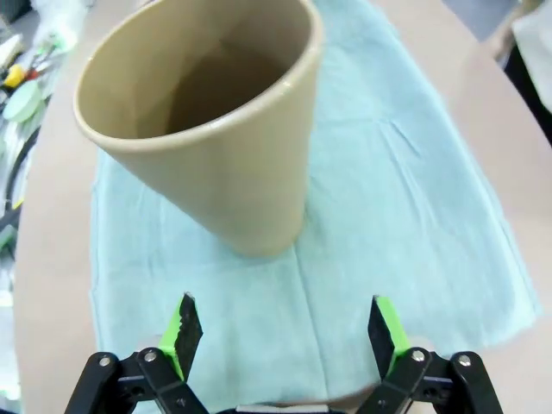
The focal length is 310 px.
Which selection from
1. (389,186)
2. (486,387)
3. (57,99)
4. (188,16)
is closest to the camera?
(486,387)

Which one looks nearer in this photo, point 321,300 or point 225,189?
point 225,189

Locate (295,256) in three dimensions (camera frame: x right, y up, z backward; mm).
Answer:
(11, -29, -215)

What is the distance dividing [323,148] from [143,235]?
16.0 centimetres

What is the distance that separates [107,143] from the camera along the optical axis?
0.073 meters

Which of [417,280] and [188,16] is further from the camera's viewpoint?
[417,280]

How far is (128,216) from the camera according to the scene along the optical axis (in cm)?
24.4

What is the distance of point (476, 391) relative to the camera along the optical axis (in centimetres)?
6.8

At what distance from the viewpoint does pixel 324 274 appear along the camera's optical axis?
208mm

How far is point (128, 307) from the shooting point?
0.712ft

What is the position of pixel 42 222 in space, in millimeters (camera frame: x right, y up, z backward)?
(-251, -8, -264)

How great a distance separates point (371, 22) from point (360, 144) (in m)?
0.173

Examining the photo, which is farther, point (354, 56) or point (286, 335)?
point (354, 56)

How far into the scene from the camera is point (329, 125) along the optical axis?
25.3cm

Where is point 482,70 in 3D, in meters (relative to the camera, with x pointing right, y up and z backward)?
(0.231, 0.164, -0.278)

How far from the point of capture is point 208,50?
12.6 cm

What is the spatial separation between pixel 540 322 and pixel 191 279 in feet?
0.926

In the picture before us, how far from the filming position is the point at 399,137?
242 mm

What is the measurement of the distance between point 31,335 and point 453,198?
0.397 meters

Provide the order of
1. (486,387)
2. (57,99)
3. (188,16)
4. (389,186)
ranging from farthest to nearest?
1. (57,99)
2. (389,186)
3. (188,16)
4. (486,387)

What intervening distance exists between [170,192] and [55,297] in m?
0.231

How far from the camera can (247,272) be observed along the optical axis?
0.218 meters

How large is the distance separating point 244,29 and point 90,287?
0.772 ft
